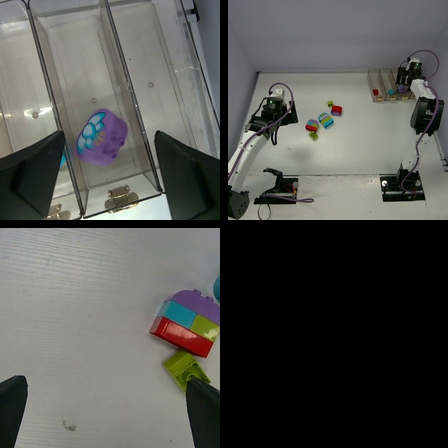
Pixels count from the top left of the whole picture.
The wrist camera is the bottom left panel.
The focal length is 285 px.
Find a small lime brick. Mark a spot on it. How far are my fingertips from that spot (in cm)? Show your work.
Where the fingertips would meet: at (104, 383), depth ≈ 14.9 cm
Small lime brick: at (181, 368), depth ≈ 31.2 cm
Ahead = object depth - fingertip depth = 31.2 - 14.9 = 16.3 cm
Right of the fingertips ≈ 7.9 cm
Down from the fingertips ≈ 0.2 cm
Total distance = sqrt(ahead^2 + right^2 + down^2) = sqrt(16.3^2 + 7.9^2 + 0.2^2) = 18.1 cm
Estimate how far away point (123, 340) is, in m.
0.324
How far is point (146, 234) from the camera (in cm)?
31.8
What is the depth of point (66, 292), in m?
0.314
